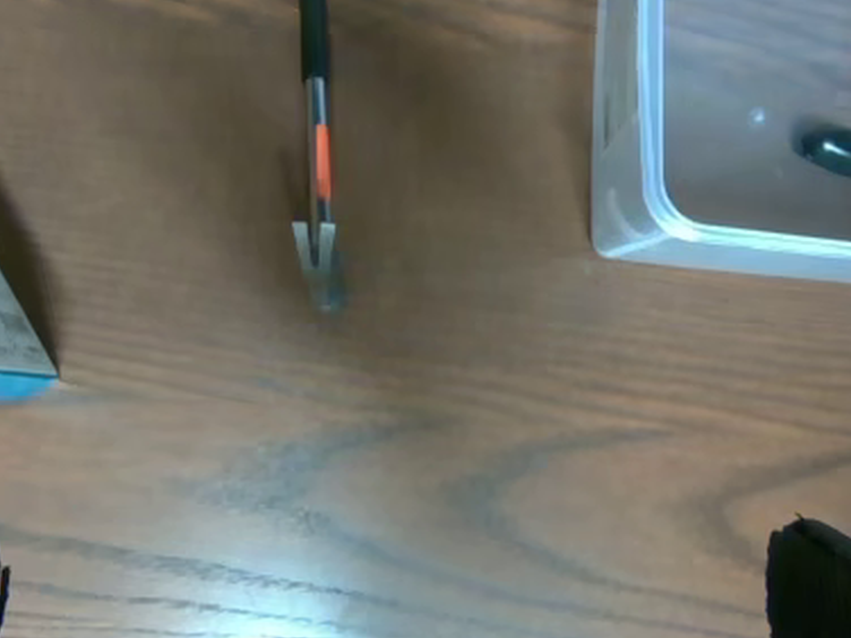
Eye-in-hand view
the yellow-and-black screwdriver at pixel 843,150 separation from fingertips	35.9 cm
